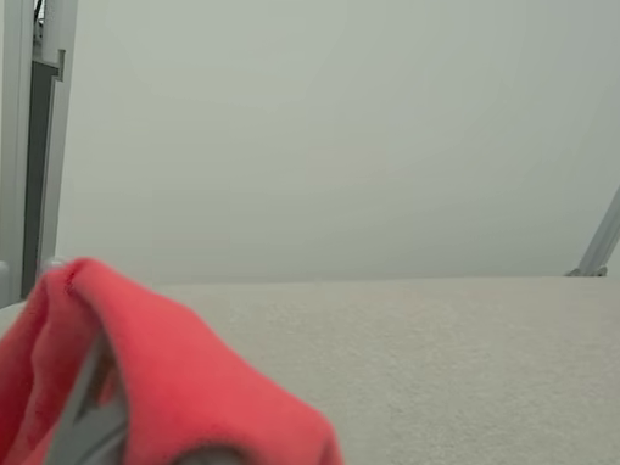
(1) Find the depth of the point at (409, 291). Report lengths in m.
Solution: From the lens, the point at (409, 291) is about 0.567 m away.
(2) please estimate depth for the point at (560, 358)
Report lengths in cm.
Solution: In camera coordinates, the point at (560, 358) has a depth of 49.5 cm.
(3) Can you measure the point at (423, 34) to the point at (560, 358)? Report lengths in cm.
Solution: The estimated distance from the point at (560, 358) to the point at (423, 34) is 55.4 cm.
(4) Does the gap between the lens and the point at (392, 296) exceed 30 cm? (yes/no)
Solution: Yes.
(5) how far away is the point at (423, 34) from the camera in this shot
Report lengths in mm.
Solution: The distance from the camera to the point at (423, 34) is 911 mm.
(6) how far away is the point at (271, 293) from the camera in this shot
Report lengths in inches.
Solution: The range from the camera to the point at (271, 293) is 20.2 in.
